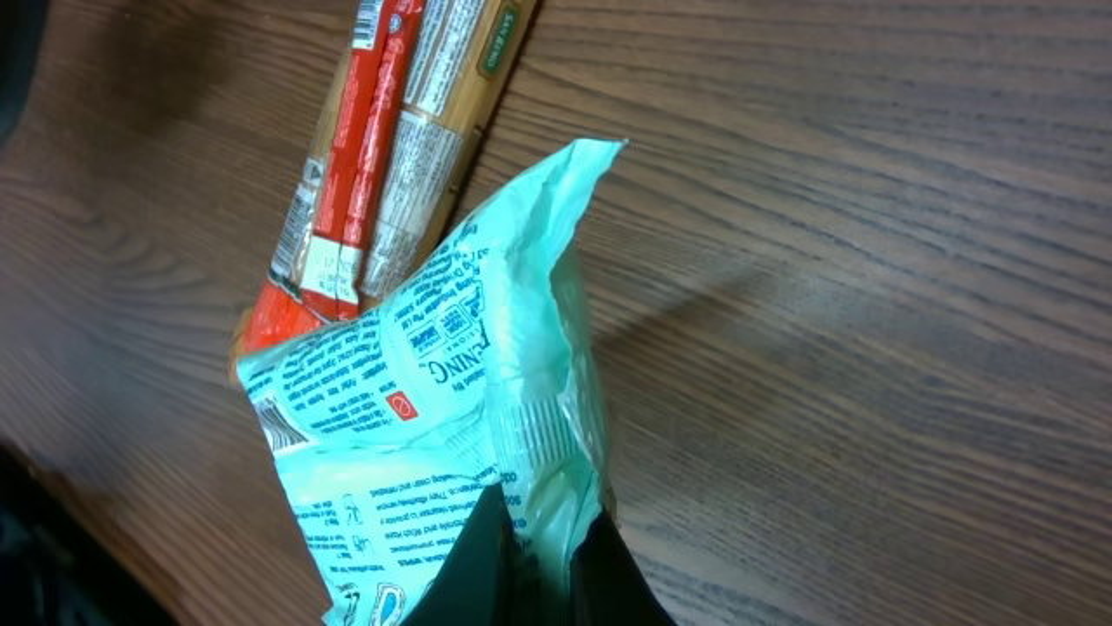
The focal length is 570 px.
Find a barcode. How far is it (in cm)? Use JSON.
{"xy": [284, 435], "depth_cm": 11.9}
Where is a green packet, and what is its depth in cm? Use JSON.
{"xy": [430, 400], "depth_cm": 10.2}
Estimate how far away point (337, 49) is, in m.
0.307
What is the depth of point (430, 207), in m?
0.250
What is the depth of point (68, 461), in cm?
40.1
